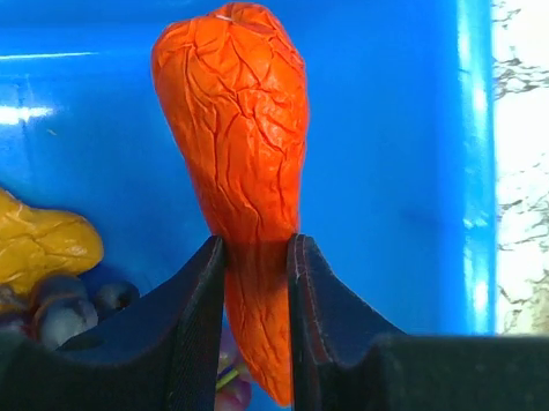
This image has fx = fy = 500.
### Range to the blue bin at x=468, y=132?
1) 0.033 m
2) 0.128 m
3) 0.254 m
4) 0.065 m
2) 0.128 m

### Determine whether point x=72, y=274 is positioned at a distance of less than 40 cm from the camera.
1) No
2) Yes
2) Yes

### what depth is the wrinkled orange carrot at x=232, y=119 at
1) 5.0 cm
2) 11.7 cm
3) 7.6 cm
2) 11.7 cm

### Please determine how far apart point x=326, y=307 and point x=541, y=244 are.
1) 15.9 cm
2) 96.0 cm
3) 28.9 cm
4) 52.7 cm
3) 28.9 cm

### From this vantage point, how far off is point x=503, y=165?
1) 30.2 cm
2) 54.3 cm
1) 30.2 cm

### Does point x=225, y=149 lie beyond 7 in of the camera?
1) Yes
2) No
2) No

